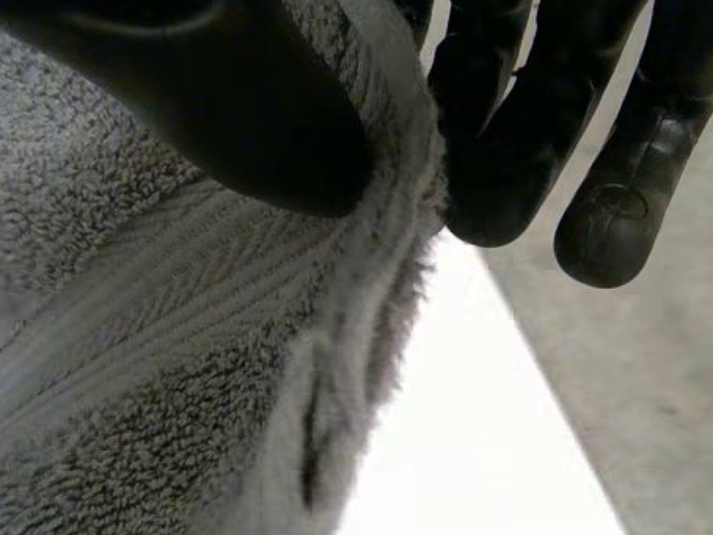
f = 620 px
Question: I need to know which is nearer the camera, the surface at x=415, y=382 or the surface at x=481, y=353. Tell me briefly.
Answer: Going with the surface at x=415, y=382.

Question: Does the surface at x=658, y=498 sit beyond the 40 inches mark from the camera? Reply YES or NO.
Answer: NO

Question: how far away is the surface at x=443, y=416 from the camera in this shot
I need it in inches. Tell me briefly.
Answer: It's about 21.3 inches away.

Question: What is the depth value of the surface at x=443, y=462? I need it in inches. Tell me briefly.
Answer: The camera is 20.0 inches from the surface at x=443, y=462.

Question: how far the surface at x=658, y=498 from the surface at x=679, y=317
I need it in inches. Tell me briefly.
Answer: The distance is about 7.9 inches.

